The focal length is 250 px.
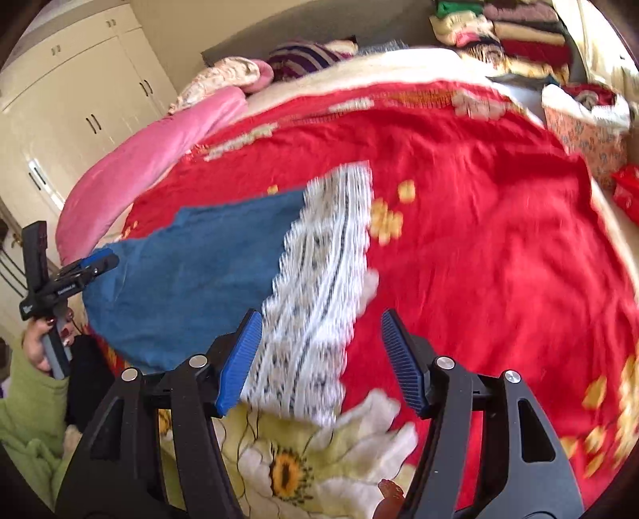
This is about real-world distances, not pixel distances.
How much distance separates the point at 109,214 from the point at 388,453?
97.7cm

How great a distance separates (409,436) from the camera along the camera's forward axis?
10.0 centimetres

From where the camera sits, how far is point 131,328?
0.23m

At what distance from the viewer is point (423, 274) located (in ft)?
0.52

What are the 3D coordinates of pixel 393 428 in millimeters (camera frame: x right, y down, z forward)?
(41, 95, 106)

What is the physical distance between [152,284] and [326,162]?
0.28 m

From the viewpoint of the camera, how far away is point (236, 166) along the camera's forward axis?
1.328 ft

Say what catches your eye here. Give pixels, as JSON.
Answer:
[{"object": "lace cuff", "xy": [319, 287]}]

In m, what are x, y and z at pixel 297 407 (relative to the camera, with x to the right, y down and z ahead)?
(-0.012, 0.088, 0.122)

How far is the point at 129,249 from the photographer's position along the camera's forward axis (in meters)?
0.33

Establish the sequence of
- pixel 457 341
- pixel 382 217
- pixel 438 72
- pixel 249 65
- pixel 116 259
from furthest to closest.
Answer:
1. pixel 249 65
2. pixel 438 72
3. pixel 116 259
4. pixel 382 217
5. pixel 457 341

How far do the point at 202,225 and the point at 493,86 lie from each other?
727 millimetres

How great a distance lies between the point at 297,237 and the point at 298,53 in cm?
158.9

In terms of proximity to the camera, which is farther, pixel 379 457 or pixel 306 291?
pixel 306 291

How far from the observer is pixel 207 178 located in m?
0.42

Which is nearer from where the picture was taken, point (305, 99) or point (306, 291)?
point (306, 291)

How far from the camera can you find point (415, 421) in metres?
0.10

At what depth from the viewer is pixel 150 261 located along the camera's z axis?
0.29 metres
